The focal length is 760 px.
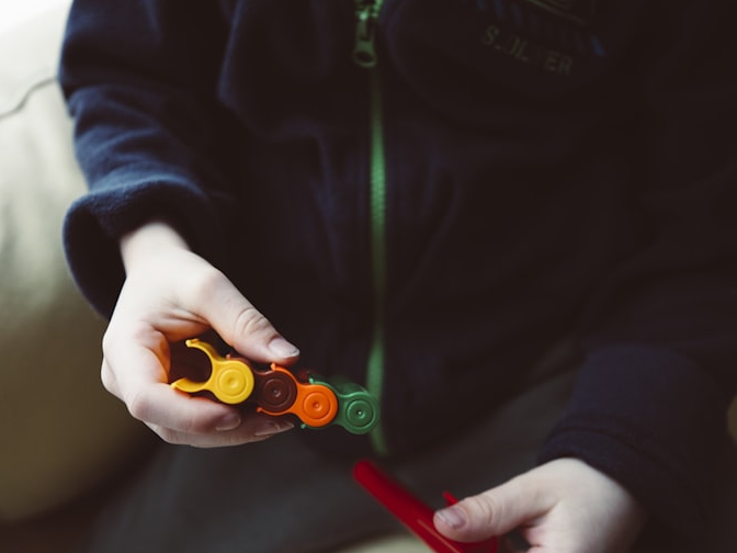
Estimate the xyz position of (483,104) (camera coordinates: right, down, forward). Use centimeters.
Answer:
(7, -11, 51)

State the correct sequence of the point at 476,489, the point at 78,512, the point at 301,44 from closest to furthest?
1. the point at 301,44
2. the point at 476,489
3. the point at 78,512

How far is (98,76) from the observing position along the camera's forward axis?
1.65 ft

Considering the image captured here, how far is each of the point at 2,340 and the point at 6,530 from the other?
0.32 meters

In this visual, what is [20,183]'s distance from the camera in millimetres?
543

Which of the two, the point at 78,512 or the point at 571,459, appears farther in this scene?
the point at 78,512

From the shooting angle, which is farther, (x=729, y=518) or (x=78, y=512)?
(x=78, y=512)

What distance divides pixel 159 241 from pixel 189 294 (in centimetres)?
7

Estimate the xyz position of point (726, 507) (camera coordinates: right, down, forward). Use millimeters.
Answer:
(256, 166, 560)

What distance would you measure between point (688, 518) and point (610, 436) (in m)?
0.07

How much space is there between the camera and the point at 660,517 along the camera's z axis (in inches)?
19.7

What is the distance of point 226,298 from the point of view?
38 centimetres

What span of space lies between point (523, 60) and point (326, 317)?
0.22 m

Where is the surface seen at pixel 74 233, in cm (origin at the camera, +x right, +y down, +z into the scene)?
(-18, -3, 45)

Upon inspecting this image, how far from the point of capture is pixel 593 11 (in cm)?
49

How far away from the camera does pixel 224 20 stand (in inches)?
21.0

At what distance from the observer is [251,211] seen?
21.8 inches

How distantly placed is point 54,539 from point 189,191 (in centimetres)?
47

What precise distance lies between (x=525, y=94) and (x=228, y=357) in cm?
28

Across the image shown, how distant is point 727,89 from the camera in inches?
20.0

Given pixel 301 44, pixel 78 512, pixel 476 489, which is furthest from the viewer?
pixel 78 512

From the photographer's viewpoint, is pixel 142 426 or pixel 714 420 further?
pixel 142 426

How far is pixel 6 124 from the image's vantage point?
560 millimetres
